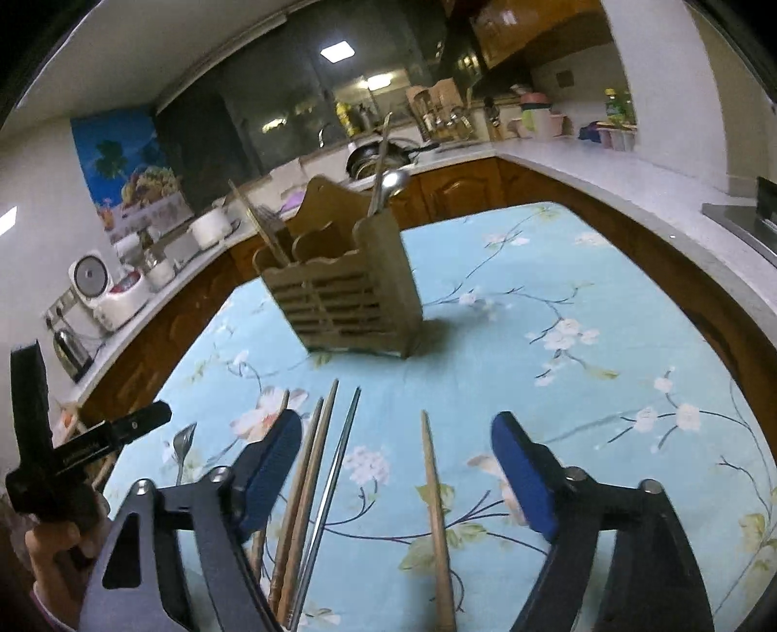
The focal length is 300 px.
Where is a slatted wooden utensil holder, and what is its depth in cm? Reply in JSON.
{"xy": [357, 299], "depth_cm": 27.1}
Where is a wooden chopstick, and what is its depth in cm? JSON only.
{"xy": [435, 501], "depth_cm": 17.3}
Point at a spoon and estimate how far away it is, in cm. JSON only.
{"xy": [182, 442], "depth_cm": 29.6}
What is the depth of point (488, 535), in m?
0.143
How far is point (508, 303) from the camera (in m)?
0.305
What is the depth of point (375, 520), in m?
0.174
